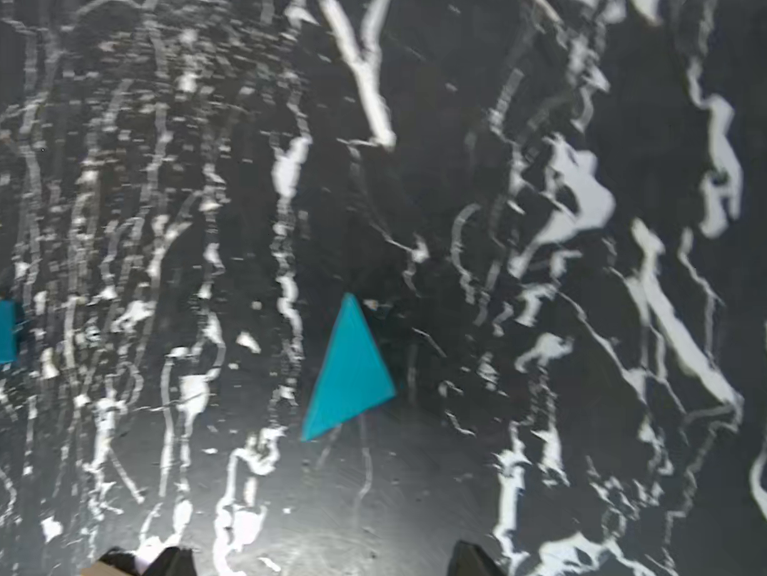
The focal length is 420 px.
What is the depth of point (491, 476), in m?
0.178
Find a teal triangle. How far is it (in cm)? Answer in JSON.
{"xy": [345, 370], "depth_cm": 15.9}
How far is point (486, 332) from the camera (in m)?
0.181
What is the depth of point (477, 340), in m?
0.182
